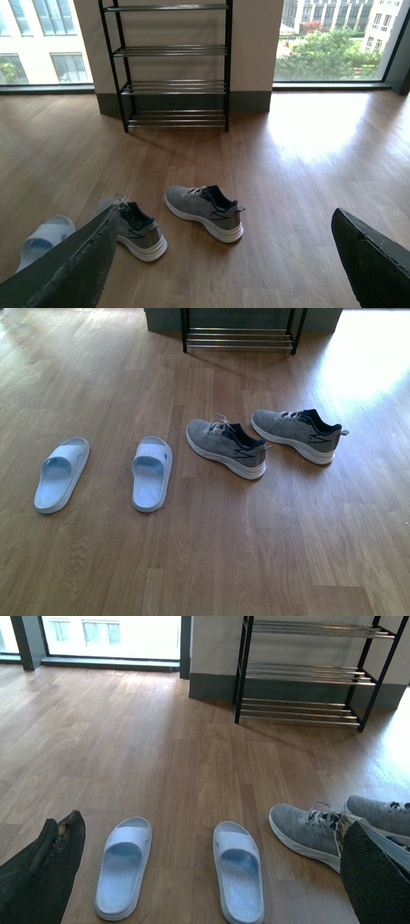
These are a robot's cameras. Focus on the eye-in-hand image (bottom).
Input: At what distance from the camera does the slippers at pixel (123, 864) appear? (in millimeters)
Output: 646 millimeters
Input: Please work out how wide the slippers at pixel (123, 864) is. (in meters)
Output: 0.09 meters
